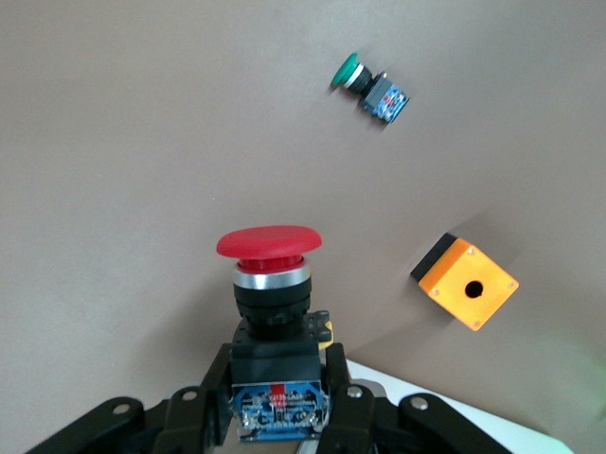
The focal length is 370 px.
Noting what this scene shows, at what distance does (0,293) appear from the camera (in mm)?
439

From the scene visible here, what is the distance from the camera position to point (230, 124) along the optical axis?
41.0 cm

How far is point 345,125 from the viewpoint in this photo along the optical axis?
0.416 meters

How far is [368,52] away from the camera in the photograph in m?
0.399

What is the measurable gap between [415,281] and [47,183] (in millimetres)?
451

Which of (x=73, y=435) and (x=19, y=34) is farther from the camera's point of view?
(x=19, y=34)

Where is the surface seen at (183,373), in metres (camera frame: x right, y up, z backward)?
(-0.159, -0.189, -0.476)

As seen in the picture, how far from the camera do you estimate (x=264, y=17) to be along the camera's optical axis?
38.6 centimetres

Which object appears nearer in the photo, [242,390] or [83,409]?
[242,390]

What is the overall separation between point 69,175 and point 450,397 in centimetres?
56.3

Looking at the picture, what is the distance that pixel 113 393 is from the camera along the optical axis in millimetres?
479

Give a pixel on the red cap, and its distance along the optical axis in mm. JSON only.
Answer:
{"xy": [270, 242], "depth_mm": 134}

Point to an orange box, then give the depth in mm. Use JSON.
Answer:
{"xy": [466, 280], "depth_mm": 399}

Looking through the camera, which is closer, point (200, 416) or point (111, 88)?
point (200, 416)

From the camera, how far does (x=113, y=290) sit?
0.446 metres

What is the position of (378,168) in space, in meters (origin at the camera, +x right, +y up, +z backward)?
(0.085, 0.070, -0.429)

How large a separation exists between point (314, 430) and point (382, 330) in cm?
35.9

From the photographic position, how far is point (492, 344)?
49.1cm

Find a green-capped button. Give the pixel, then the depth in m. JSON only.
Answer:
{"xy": [365, 79], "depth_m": 0.383}

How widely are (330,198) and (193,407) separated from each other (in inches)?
13.49
